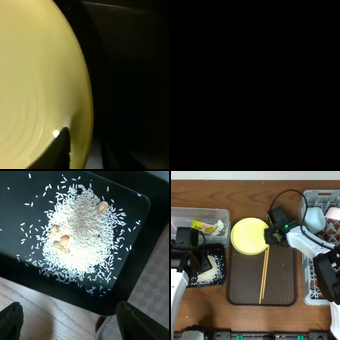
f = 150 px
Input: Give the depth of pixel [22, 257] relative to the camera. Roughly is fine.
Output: 23 centimeters
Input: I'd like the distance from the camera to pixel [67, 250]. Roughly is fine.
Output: 23 centimeters
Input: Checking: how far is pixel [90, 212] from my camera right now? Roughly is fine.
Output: 22 centimeters
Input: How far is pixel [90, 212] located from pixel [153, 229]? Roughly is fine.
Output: 9 centimeters
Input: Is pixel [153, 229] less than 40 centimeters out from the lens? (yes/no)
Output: Yes
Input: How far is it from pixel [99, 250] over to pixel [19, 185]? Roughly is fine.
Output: 15 centimeters
